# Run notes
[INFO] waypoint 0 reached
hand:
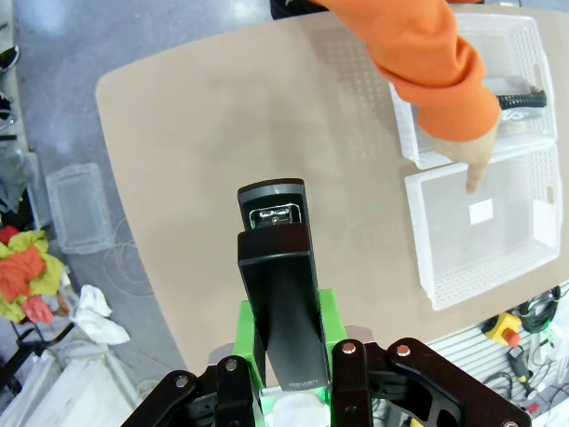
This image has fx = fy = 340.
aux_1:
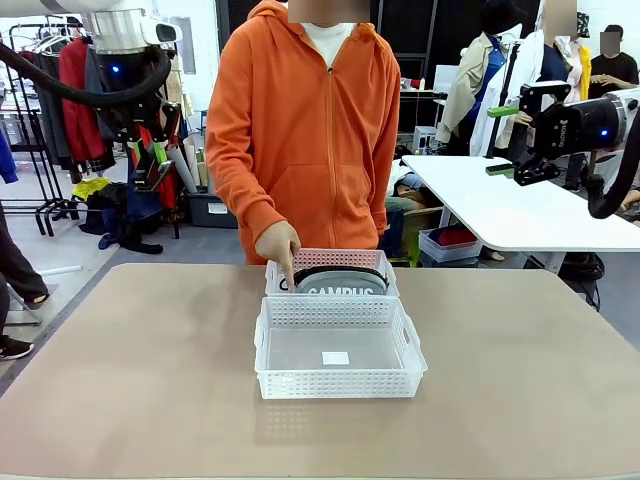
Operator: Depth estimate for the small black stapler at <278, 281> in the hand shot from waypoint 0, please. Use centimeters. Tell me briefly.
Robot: 11.9 cm, roughly.
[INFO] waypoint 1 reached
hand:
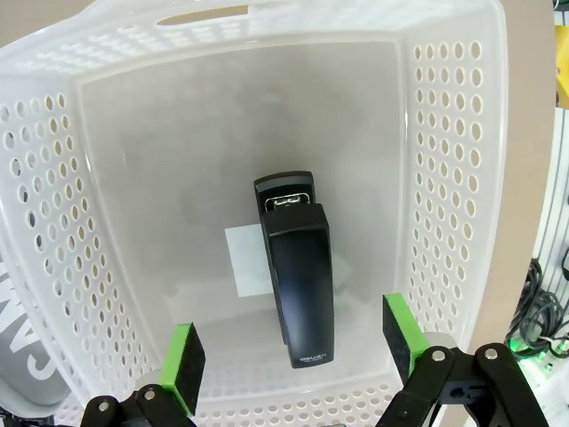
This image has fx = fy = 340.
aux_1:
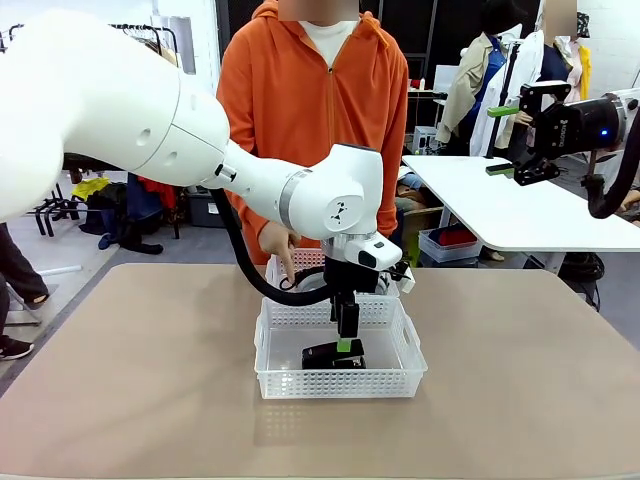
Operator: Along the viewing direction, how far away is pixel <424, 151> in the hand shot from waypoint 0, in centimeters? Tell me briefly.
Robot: It's about 48.7 cm away.
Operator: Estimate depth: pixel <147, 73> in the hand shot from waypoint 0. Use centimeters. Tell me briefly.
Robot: Depth: 44.7 cm.
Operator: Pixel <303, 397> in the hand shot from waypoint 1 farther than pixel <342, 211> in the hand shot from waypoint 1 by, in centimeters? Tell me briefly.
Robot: Close to 5.1 cm.
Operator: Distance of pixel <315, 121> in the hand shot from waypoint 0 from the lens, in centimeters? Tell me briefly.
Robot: Somewhere near 47.8 cm.
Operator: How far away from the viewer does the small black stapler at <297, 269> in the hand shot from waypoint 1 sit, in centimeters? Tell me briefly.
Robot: Depth: 15.6 cm.
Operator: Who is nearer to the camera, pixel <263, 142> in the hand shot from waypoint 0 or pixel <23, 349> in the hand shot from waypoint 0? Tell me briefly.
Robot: That's pixel <263, 142> in the hand shot from waypoint 0.
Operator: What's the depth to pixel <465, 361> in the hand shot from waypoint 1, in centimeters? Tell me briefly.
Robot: It's roughly 9.2 cm from the lens.
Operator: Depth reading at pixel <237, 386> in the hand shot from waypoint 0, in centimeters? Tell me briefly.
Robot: It's roughly 9.4 cm from the lens.
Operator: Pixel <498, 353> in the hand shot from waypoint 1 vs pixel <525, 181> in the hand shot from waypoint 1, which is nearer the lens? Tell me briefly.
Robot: I'd say pixel <498, 353> in the hand shot from waypoint 1.
